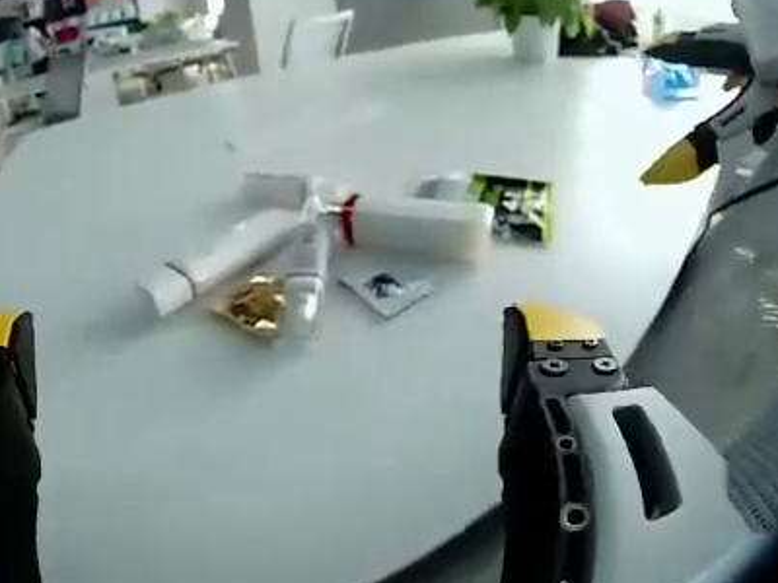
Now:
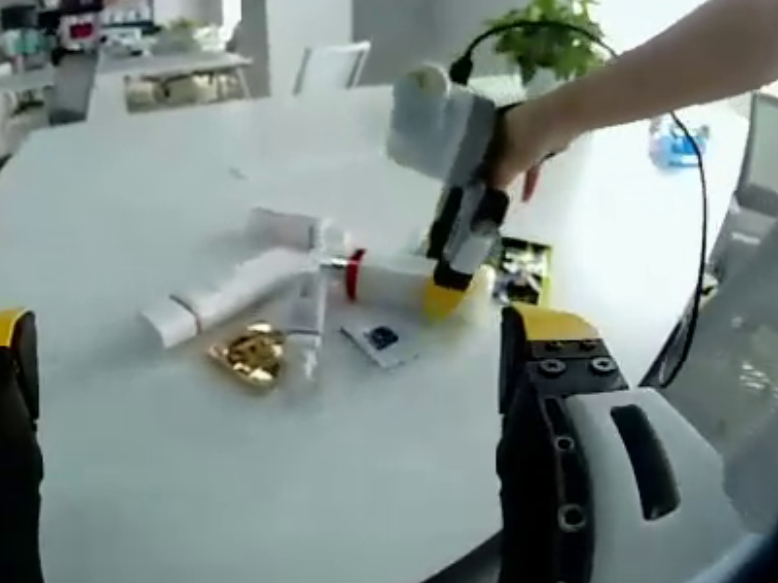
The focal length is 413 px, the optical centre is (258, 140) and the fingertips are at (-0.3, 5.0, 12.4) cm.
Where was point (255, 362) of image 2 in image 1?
[259, 312]
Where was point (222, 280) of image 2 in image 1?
[216, 244]
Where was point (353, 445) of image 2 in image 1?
[360, 392]
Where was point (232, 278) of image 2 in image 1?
[226, 241]
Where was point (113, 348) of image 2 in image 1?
[112, 320]
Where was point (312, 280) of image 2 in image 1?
[310, 229]
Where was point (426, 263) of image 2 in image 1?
[423, 204]
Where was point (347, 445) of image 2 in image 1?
[354, 393]
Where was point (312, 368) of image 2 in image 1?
[314, 314]
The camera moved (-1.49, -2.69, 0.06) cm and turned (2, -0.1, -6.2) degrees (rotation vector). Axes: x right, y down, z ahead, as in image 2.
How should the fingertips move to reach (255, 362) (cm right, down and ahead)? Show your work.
Match in image 1: (259, 312)
Lens distortion: too large to triangulate
Depth by eye ≈ 27.3 cm
Right of the camera ≈ -0.2 cm
Down from the camera ≈ 16.3 cm
From the fingertips = (right, down, depth) - fingertips = (-0.2, 16.3, 27.3) - (-0.3, 5.0, 12.4) = (0.1, 11.3, 14.9) cm
Between the fingers? no
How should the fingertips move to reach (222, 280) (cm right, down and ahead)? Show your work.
Match in image 1: (216, 244)
Lens distortion: too large to triangulate
Depth by eye ≈ 34.3 cm
Right of the camera ≈ -3.1 cm
Down from the camera ≈ 12.2 cm
From the fingertips = (right, down, depth) - fingertips = (-3.1, 12.2, 34.3) - (-0.3, 5.0, 12.4) = (-2.8, 7.2, 21.9) cm
Between the fingers? no
